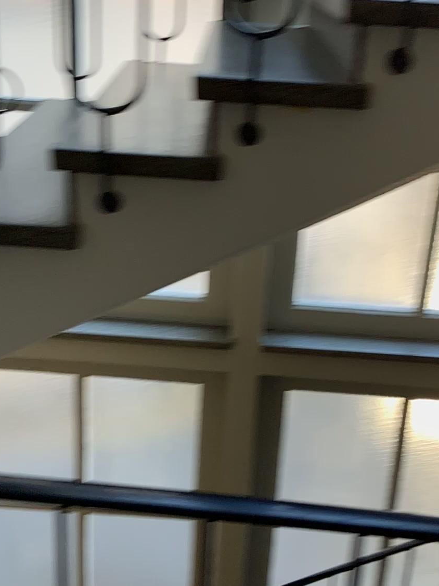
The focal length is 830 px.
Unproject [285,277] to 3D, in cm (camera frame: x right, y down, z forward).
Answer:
(31, -7, 386)

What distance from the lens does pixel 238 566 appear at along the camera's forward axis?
15.2 feet

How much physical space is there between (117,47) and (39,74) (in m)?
0.50

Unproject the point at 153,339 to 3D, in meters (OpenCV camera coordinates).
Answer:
(-0.32, 0.22, 3.99)

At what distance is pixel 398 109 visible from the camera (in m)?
1.70

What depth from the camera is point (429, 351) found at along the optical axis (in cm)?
390

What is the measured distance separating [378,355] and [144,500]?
2.87 m

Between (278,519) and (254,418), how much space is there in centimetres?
295

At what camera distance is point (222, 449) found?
4235 millimetres

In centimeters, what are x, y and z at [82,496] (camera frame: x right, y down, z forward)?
(-20, 29, 119)

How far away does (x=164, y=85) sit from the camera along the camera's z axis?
218 centimetres

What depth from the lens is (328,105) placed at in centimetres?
170

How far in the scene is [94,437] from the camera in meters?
4.51

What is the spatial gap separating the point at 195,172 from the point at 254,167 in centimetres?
12

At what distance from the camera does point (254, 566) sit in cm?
463

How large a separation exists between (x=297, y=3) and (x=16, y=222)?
199cm

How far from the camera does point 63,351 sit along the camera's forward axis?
4016 millimetres

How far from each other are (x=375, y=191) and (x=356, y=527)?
844 millimetres
